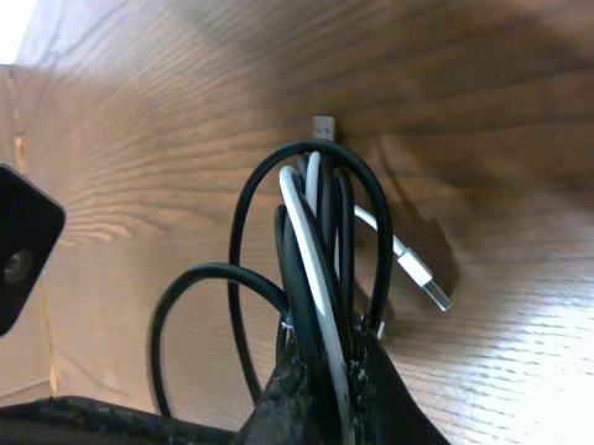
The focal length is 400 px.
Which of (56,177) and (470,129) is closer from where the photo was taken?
(470,129)

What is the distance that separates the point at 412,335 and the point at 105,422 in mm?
115

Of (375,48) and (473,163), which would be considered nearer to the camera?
(473,163)

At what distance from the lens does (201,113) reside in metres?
0.276

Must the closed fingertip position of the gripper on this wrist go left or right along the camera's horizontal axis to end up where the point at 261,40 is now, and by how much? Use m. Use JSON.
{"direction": "left", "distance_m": 0.025}

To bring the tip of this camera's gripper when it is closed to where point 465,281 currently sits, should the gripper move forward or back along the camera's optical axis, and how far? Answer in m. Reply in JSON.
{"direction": "forward", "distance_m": 0.051}

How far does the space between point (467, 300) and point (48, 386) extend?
872 mm

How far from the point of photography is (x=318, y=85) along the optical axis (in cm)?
19.1

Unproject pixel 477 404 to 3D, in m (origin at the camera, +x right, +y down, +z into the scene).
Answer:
(0.069, 0.070, 0.148)

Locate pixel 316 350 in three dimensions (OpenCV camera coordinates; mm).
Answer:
(4, 24, 76)

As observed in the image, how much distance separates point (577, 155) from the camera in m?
0.114

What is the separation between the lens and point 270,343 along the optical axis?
0.246 m

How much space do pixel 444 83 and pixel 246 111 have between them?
12.6 cm

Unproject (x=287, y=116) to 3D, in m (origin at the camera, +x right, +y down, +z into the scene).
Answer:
(-0.005, -0.055, 0.210)

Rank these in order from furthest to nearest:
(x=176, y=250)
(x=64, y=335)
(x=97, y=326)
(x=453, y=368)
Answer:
1. (x=64, y=335)
2. (x=97, y=326)
3. (x=176, y=250)
4. (x=453, y=368)

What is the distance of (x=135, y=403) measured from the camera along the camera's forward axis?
0.455 m

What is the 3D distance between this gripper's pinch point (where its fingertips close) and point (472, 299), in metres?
0.078

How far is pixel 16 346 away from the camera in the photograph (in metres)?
0.754

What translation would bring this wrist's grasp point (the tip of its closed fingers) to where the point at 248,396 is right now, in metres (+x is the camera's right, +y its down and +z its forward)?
(-0.039, 0.084, 0.180)

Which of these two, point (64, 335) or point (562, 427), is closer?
point (562, 427)

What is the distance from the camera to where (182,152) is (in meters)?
0.301

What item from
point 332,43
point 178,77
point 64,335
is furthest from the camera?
point 64,335

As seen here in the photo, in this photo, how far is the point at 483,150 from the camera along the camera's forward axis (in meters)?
0.136

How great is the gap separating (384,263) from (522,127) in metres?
0.064

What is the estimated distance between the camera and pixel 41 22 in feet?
1.867

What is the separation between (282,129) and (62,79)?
1.451 ft
